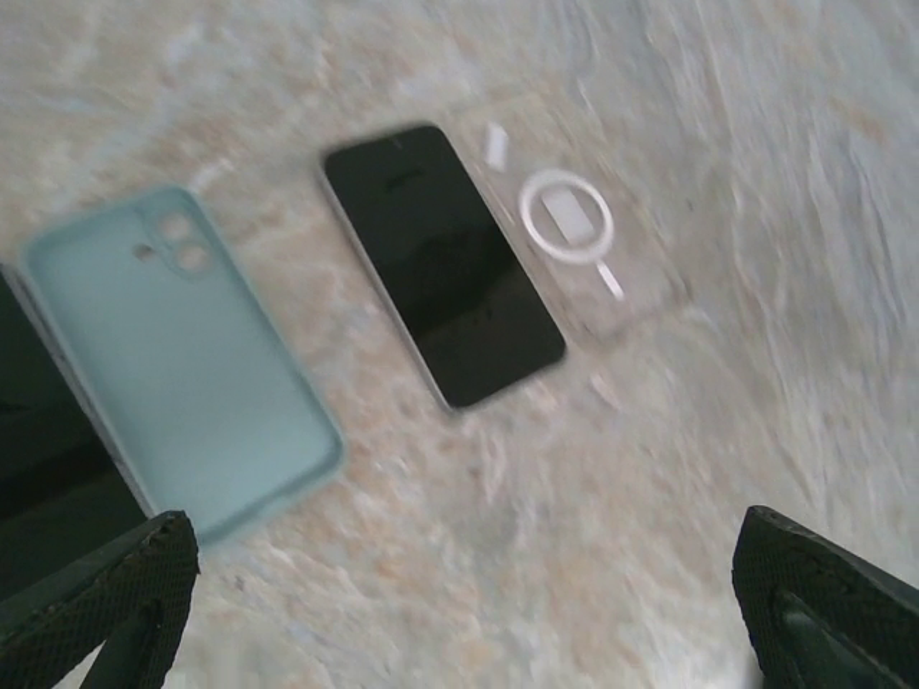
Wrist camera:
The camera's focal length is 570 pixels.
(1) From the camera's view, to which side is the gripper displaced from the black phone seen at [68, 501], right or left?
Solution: Right.
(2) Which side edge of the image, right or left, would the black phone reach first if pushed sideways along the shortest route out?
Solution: Left.
